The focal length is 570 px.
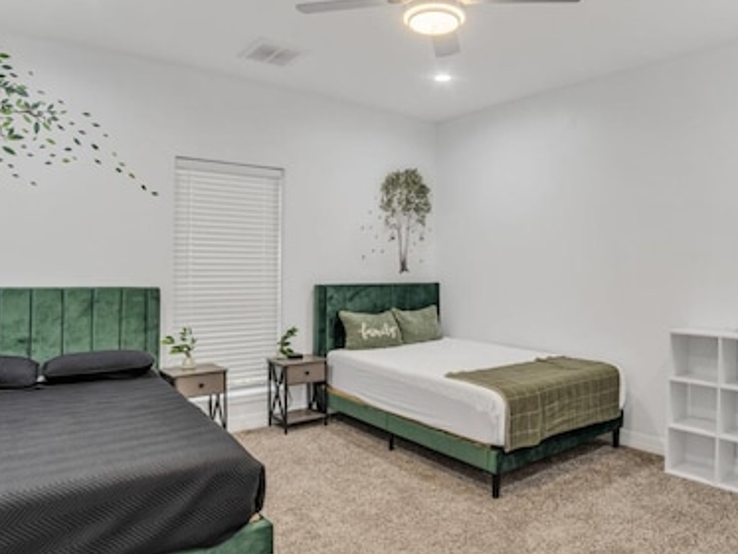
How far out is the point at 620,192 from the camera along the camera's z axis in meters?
4.40

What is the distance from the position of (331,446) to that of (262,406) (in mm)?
850

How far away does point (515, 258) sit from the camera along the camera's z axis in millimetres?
5193

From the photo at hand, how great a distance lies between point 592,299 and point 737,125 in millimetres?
1617

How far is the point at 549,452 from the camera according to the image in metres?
3.79

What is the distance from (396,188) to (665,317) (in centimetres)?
269

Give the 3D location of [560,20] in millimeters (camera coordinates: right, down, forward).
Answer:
(1195, -1594, 3452)

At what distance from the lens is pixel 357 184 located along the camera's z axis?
17.9 feet

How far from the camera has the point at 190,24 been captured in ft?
12.0

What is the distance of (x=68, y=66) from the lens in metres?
4.03

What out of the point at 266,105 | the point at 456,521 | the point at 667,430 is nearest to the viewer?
the point at 456,521

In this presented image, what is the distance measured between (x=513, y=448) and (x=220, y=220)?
287 cm

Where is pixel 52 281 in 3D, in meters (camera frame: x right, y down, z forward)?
(-2.16, 0.03, 4.02)

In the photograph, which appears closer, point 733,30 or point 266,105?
point 733,30

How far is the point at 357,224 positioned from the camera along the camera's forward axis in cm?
548

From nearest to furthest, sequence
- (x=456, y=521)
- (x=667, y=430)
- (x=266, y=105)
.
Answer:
1. (x=456, y=521)
2. (x=667, y=430)
3. (x=266, y=105)

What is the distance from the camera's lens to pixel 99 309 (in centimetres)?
411

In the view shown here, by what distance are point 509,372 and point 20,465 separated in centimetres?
286

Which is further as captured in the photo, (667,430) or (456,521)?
(667,430)

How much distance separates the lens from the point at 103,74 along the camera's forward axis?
13.7ft

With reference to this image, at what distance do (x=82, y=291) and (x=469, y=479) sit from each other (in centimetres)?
290

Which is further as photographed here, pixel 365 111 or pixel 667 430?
pixel 365 111

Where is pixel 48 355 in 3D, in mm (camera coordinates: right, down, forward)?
(-2118, 509, 3917)
